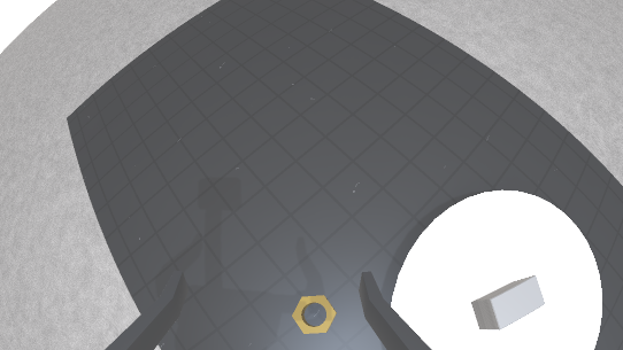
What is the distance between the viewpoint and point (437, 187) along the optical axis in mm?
293

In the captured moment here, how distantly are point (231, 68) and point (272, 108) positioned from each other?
10.1 centimetres

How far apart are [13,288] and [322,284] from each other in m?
1.726

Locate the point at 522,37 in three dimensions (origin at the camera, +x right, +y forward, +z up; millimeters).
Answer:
(1098, 1251, 696)

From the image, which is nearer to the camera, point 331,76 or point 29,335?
point 331,76

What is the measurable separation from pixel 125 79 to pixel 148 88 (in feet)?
0.224

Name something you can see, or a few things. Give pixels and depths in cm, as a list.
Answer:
- block (508, 303): 19.6 cm
- nut (300, 310): 24.4 cm
- plate (489, 262): 25.1 cm

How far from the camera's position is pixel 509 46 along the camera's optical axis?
4.032 feet

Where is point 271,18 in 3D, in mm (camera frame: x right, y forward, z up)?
(-59, 437, 240)

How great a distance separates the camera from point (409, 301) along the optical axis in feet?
0.781

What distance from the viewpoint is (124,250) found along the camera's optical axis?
0.302m

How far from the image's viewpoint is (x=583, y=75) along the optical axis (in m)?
1.115

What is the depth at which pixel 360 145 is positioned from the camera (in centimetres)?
32.4

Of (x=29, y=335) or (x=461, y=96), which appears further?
(x=29, y=335)

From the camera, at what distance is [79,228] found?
1082mm

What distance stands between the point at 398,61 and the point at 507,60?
1.215m

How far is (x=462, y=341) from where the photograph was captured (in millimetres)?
225
